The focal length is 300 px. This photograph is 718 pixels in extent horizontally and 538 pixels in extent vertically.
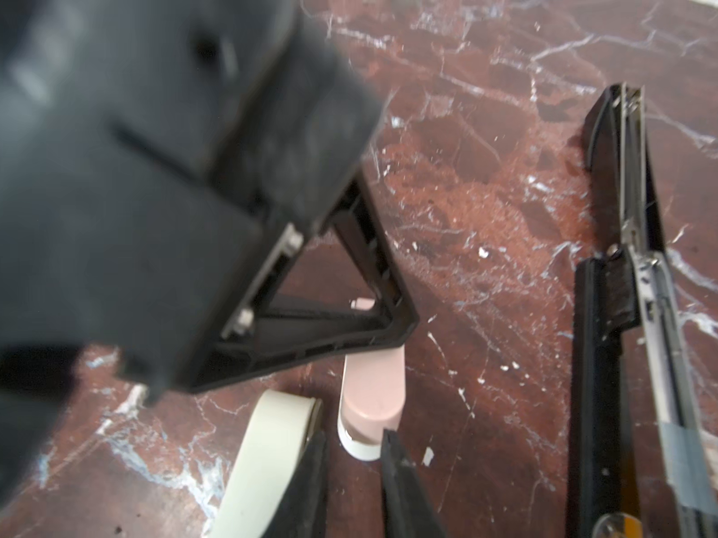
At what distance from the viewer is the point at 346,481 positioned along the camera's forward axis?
136 mm

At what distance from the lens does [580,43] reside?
0.983 feet

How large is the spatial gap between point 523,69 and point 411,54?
0.102 metres

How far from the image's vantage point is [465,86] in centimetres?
26.7

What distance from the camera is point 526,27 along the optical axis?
1.022 ft

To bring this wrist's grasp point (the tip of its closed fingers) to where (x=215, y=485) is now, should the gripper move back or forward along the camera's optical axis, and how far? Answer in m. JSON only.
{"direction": "forward", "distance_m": 0.040}

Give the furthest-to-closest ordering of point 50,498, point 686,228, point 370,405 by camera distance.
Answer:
1. point 686,228
2. point 50,498
3. point 370,405

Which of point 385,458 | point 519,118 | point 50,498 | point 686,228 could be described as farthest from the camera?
point 519,118

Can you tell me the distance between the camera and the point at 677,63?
0.286 meters

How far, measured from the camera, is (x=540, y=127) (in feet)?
0.804

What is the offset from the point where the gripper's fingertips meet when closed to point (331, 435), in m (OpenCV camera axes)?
(-0.010, 0.023, 0.051)

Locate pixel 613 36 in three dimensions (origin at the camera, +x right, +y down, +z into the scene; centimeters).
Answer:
(24.9, -21.3, 30.6)

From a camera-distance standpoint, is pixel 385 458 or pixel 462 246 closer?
pixel 385 458

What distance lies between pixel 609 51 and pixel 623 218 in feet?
0.736

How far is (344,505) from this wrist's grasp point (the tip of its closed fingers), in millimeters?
60

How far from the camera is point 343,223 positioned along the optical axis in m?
0.076

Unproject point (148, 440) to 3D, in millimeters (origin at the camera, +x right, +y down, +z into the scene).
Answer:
(-101, 77, 142)

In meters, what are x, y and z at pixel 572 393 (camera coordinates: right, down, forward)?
(0.106, 0.058, 0.154)

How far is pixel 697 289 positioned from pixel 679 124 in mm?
146

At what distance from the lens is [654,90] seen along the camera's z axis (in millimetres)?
267

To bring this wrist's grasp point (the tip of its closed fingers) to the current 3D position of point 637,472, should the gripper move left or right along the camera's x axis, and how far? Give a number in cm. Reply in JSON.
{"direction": "right", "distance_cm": 11.1}

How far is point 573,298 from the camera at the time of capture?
0.179 metres

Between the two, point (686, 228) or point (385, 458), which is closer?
point (385, 458)

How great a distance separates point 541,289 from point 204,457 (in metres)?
0.197

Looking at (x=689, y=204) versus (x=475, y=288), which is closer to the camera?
(x=475, y=288)

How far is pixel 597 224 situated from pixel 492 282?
3.01 inches

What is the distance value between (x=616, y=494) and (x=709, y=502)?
0.028m
